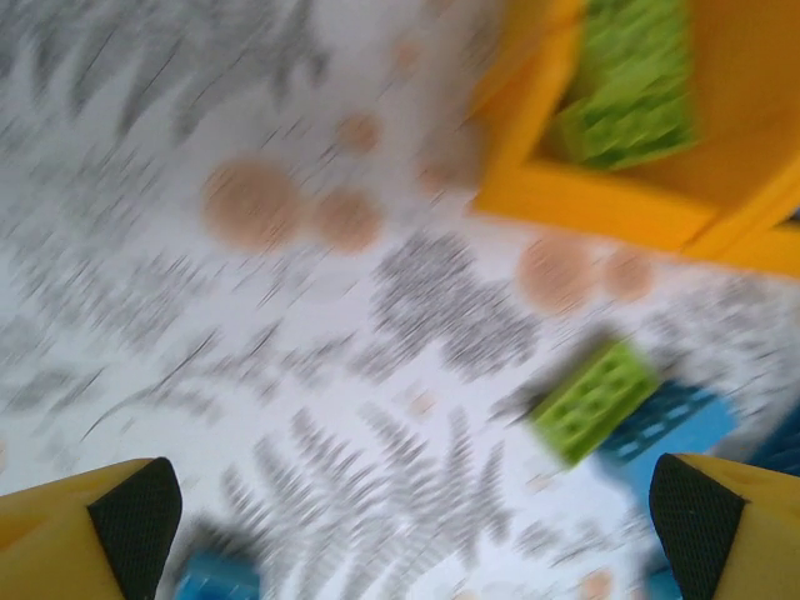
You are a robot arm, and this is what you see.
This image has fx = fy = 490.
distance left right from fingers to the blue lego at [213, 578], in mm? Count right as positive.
-78
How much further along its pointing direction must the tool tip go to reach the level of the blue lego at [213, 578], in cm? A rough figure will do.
5
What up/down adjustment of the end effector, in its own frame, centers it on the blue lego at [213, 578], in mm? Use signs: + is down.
110
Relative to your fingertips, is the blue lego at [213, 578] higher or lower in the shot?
lower
